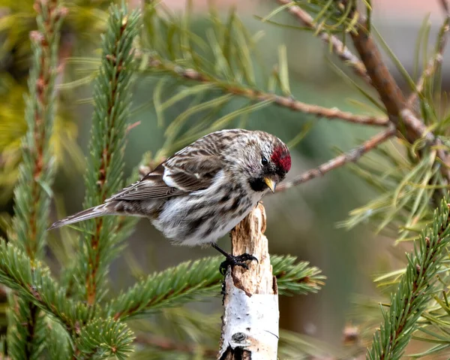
Jaw opening for the small brown bird at 202,188?
It's about 2.3 inches across.
Determine the length of the small brown bird at 202,188.
It's about 4.6 inches long.
Find the depth of the small brown bird at 202,188.
Its depth is about 16.5 inches.
